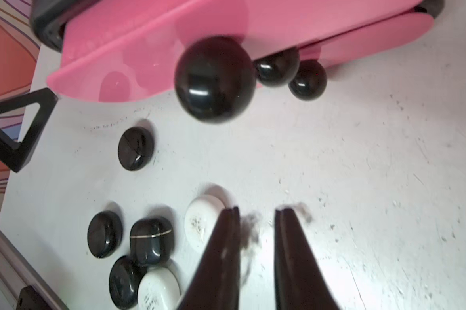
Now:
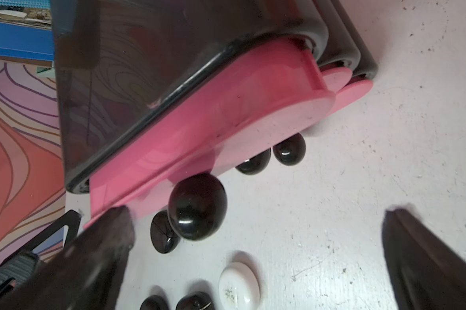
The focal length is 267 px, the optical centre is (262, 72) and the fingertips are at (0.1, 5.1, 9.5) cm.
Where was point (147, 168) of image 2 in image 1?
[155, 3]
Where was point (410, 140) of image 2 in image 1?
[448, 105]
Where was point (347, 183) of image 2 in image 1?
[359, 137]
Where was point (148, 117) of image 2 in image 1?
out of view
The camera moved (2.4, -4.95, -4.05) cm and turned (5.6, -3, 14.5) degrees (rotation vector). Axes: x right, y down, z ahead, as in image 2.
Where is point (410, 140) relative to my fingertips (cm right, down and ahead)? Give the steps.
In image 1: (448, 105)
Lens distortion: small
Corrected for the turn = (448, 105) rotated by (-5.6, 3, -14.5) degrees = (477, 81)
Disparity in x = 477 - 410 = 67 px
Pixels from centre = 477 - 262 = 215 px
Depth = (focal length * move right - pixels from centre * move ahead) / disparity = (267 * 2.4 - 215 * (-4.05)) / 67 = (640.8 - (-870.75)) / 67 = 1511.55 / 67 = 22.6 cm
Right of the camera ≈ 12.6 cm
Down from the camera ≈ 5.4 cm
From the fingertips = (right, down, depth) - fingertips = (12.6, 5.4, 22.6) - (0.1, 5.1, 9.5) = (12.5, 0.3, 13.1) cm
Is that point where the fingertips would close? no
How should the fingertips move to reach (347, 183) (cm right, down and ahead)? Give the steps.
In image 1: (359, 137)
Lens distortion: small
Corrected for the turn = (359, 137) rotated by (-5.6, 3, -14.5) degrees = (395, 137)
Disparity in x = 395 - 347 = 48 px
Pixels from centre = 395 - 262 = 133 px
Depth = (focal length * move right - pixels from centre * move ahead) / disparity = (267 * 2.4 - 133 * (-4.05)) / 48 = (640.8 - (-538.65)) / 48 = 1179.45 / 48 = 24.6 cm
Right of the camera ≈ 7.8 cm
Down from the camera ≈ 9.6 cm
From the fingertips = (right, down, depth) - fingertips = (7.8, 9.6, 24.6) - (0.1, 5.1, 9.5) = (7.7, 4.5, 15.1) cm
Is that point where the fingertips would close? no
